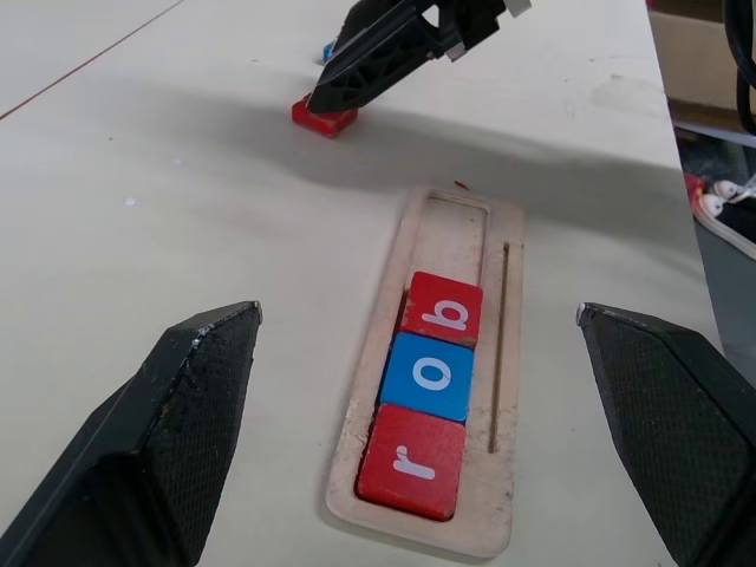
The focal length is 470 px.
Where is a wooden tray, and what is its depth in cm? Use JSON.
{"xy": [507, 390], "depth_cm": 16.6}
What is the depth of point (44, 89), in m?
0.28
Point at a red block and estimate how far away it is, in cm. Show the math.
Pixel: (323, 116)
Opposite edges: (291, 108), (348, 125)
Size in the image = sqrt((348 - 291)**2 + (125 - 108)**2) = 59 px
Actual size ~ 3.5 cm
Distance = focal length * actual size / size in the image = 470 * 3.5 / 59 = 27.9 cm
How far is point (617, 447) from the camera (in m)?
0.09
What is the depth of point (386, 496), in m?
0.14
